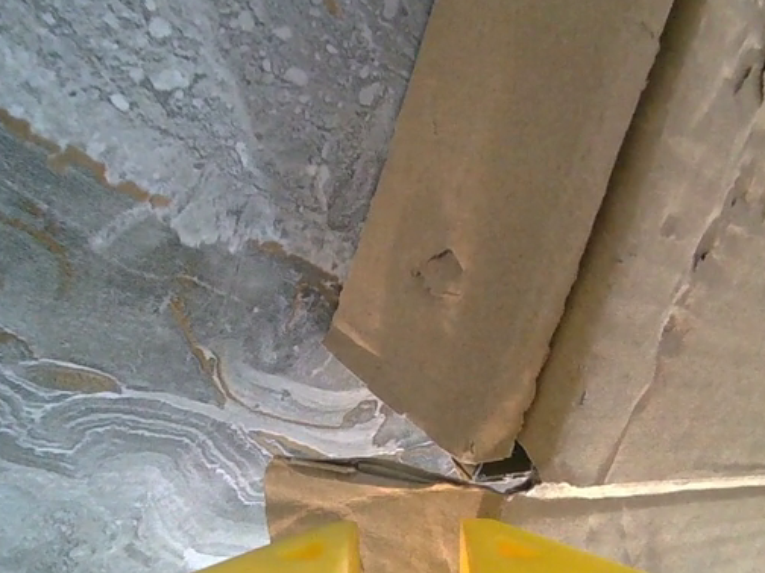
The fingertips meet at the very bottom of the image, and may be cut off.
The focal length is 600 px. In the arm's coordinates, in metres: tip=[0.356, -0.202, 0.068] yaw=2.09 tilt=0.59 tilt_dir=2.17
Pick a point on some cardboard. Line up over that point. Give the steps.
Cardboard: at (536, 50)
Where the gripper would land: (404, 550)
Gap right in the image ≈ 0.032 m
Gap up in the image ≈ 0.073 m
Image right, in the arm's axes = (cos(yaw), sin(yaw)) = (cos(2.09), sin(2.09)) = (-0.496, 0.868)
Image up, in the arm's axes = (-sin(yaw), cos(yaw)) = (-0.868, -0.496)
Move = gap right · image right + gap up · image up = 0.032 · (-0.496, 0.868) + 0.073 · (-0.868, -0.496) = (-0.079, -0.008) m
Goal = tip + move = (0.356, -0.202) + (-0.079, -0.008) = (0.277, -0.210) m
Length of the move = √((-0.079)² + (-0.008)²) = 0.079 m
Lined up to begin with (within 0.02 m)? 0.079 ≥ 0.02, so no
